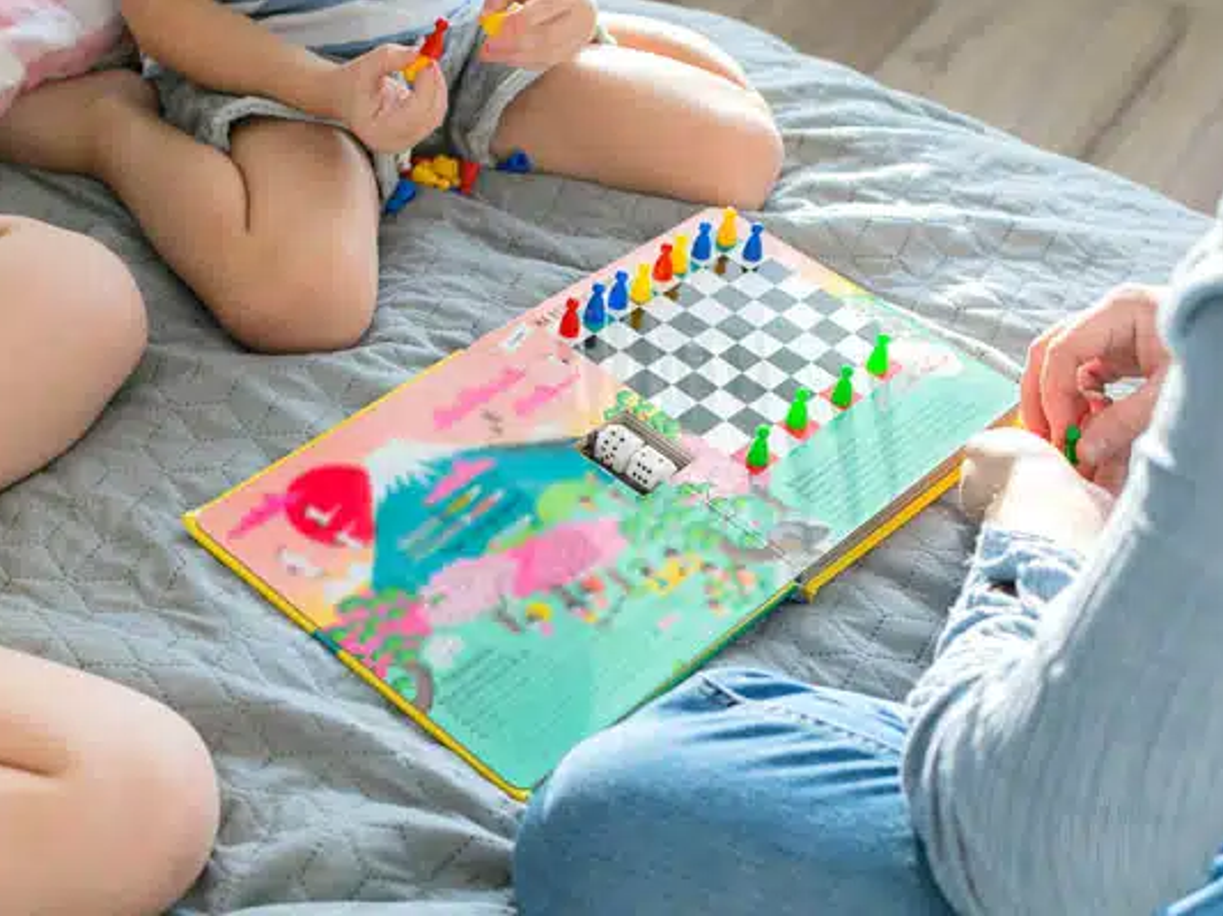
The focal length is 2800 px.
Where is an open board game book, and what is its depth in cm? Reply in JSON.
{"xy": [606, 487], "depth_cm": 178.4}
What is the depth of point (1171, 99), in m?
2.537
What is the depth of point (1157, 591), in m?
1.191
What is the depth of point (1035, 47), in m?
2.598
